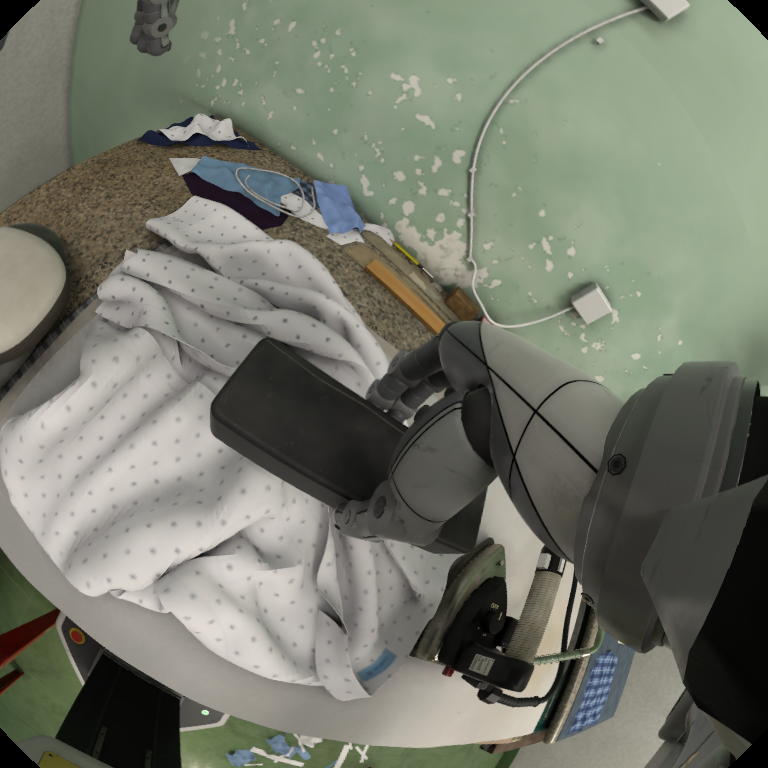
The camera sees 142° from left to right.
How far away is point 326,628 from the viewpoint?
0.767 ft

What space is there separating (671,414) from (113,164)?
67.6 cm

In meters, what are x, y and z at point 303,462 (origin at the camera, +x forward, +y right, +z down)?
(0.149, -0.040, 0.039)

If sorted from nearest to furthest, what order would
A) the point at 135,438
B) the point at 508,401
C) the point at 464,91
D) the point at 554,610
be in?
the point at 508,401 → the point at 135,438 → the point at 464,91 → the point at 554,610

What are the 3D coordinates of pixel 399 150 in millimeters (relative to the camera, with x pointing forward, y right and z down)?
(415, 26, -388)

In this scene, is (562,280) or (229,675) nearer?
(229,675)

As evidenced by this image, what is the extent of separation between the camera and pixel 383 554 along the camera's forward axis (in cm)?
30.9

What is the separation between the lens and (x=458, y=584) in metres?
0.315

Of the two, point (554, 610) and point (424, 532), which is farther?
point (554, 610)

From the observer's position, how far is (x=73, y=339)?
0.203 metres

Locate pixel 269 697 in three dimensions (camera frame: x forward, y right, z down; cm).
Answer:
(18.1, -11.4, 31.3)

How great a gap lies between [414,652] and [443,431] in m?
0.348

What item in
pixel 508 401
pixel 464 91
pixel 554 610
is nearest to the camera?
pixel 508 401

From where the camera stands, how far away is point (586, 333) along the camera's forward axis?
0.502 metres

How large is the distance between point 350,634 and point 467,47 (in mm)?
754

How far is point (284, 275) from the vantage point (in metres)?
0.364

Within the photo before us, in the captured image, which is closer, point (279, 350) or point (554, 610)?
point (279, 350)

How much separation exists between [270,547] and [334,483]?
0.162 meters

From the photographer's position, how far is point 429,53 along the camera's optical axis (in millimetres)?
267

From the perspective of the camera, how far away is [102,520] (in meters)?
0.169

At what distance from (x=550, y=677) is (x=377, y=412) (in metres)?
0.687

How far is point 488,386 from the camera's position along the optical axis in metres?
0.086

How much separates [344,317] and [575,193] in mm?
397
